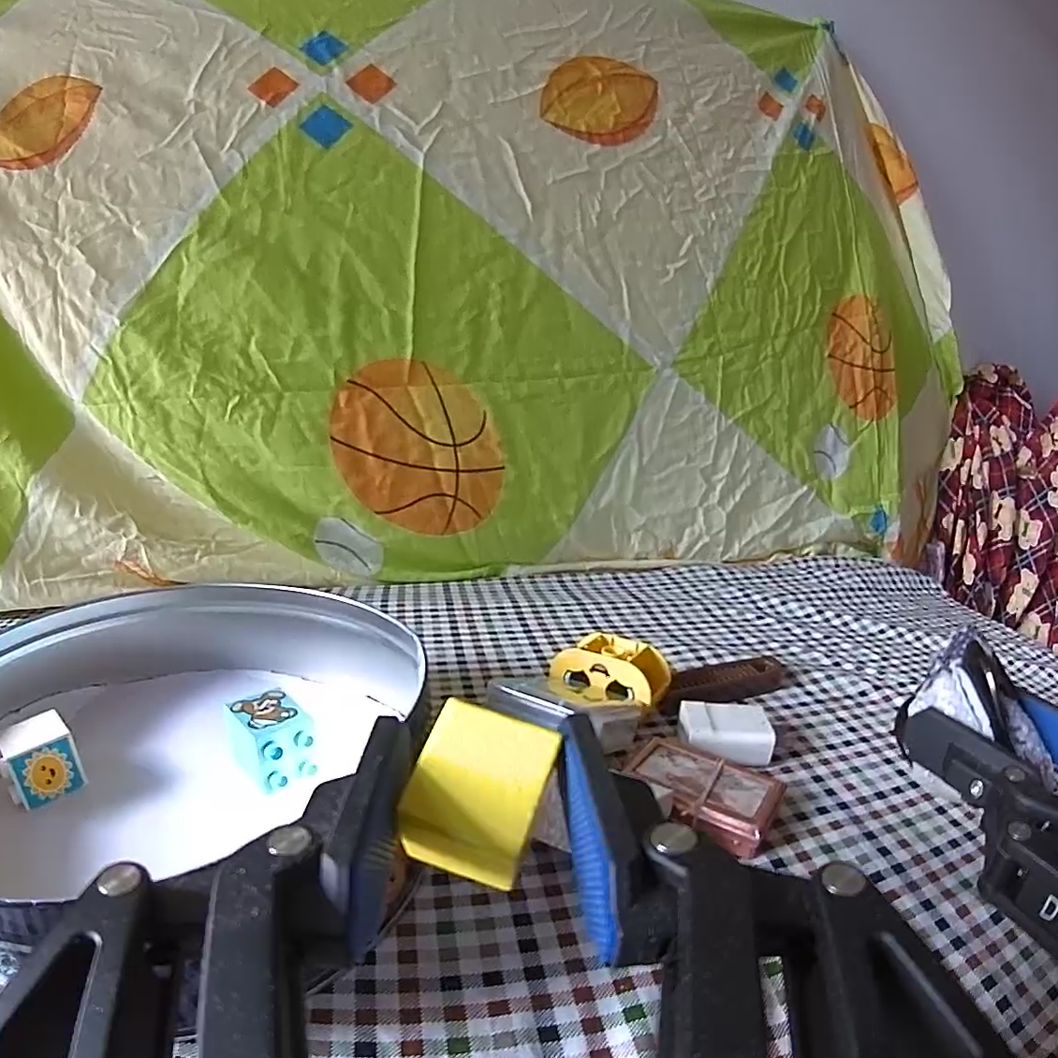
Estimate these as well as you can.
### If the arm must approach the sun-face cube at pixel (36, 751) from the side without crossing over the light-blue bear cube at pixel (271, 726) in the image, should it come from the left or right?
left

### Which side of the image centre has room free of the light-blue bear cube at pixel (271, 726), left or right?
right

### Switching sharp focus from the yellow block at pixel (468, 806) to the sun-face cube at pixel (36, 751), should the focus distance move nearer or farther?
farther

### If the two objects were actually the same size, which would look smaller in the image, the yellow block at pixel (468, 806) or the light-blue bear cube at pixel (271, 726)?
the light-blue bear cube

### If the yellow block at pixel (468, 806) stays put and the sun-face cube at pixel (36, 751) is nudged so they touch, which way is the sun-face cube at pixel (36, 751) nudged, right or left, as the camera sees it?
right

